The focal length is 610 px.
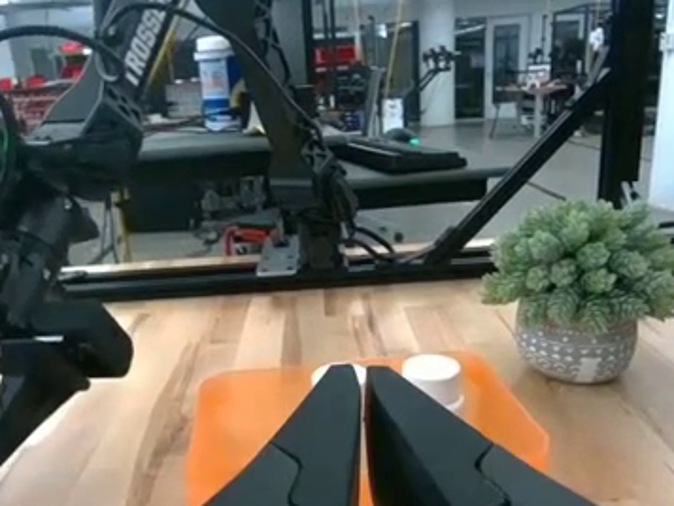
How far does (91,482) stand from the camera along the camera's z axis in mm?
324

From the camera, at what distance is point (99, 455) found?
345 millimetres

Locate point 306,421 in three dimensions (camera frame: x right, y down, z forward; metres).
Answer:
(-0.004, 0.022, 0.080)

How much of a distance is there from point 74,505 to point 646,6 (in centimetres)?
68.5

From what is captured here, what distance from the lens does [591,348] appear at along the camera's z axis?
0.411m

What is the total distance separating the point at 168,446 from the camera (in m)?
0.352

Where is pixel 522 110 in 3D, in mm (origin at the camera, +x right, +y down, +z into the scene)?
(1087, -839, 3716)

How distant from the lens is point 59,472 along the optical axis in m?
0.333

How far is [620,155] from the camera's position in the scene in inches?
27.41

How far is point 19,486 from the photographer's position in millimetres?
323

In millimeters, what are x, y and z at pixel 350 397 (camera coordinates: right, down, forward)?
(2, 21, 89)

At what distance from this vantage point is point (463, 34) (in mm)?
3625

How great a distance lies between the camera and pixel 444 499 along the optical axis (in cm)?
6.2
